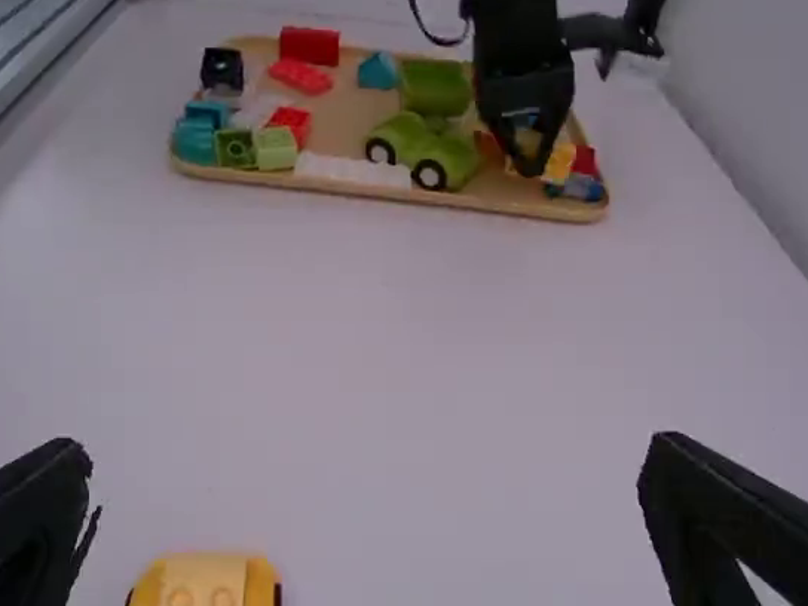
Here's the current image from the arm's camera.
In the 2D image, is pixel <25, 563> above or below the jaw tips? Pixel <25, 563> appears below the jaw tips in the 2D image.
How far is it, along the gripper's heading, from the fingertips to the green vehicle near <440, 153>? Around 0.401 m to go.
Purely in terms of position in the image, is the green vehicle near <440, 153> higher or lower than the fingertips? In the image, the green vehicle near <440, 153> appears higher than the fingertips.
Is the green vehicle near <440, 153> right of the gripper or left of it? Right, judging by the image.
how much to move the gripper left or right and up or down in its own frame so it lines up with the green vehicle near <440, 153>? Move the gripper 0.060 m right and 0.061 m down.
